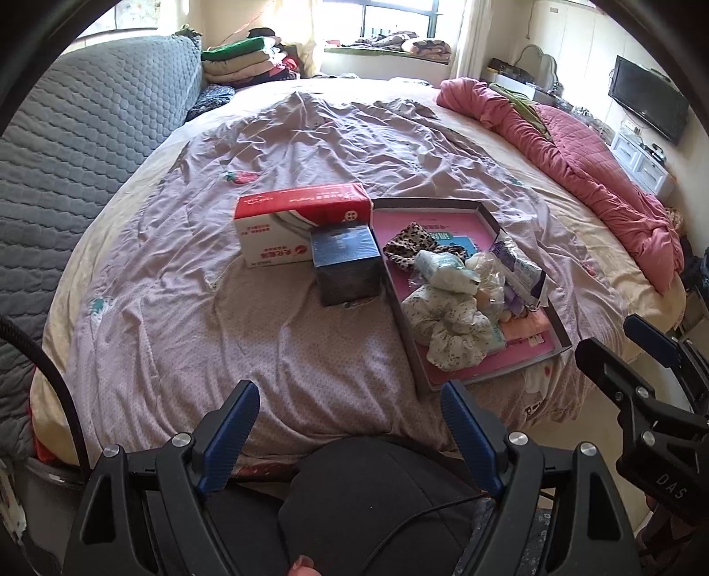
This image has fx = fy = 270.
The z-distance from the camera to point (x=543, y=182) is 63.4 cm.
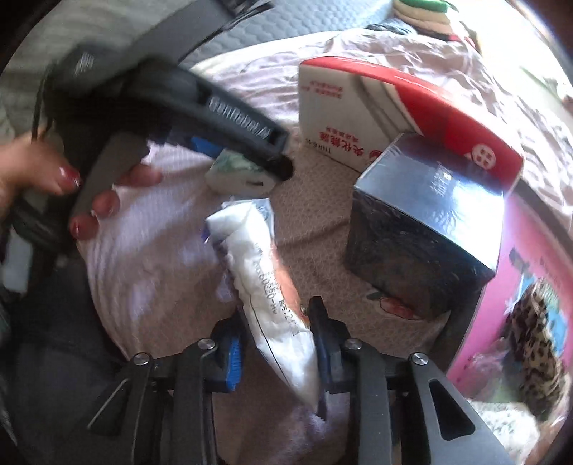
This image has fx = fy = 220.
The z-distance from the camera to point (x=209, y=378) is 6.2 cm.
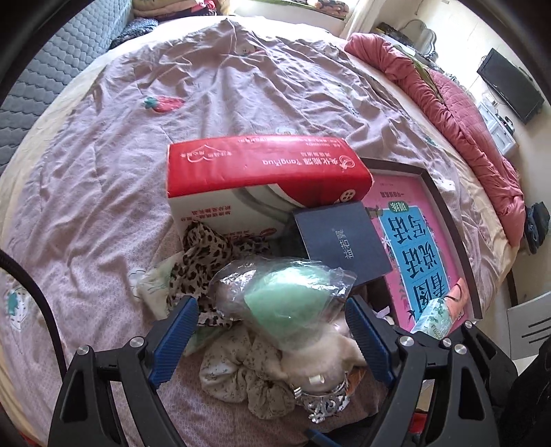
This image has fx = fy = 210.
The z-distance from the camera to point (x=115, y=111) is 24.1 cm.
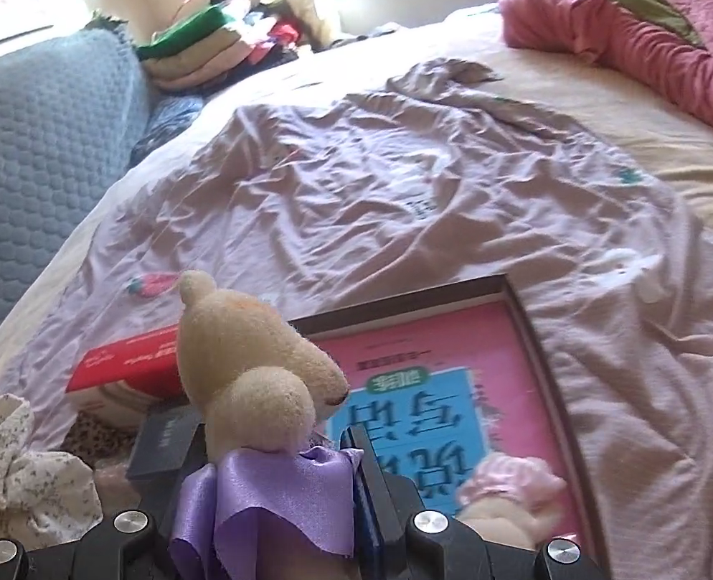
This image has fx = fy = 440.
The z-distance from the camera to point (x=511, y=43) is 103.6 cm.
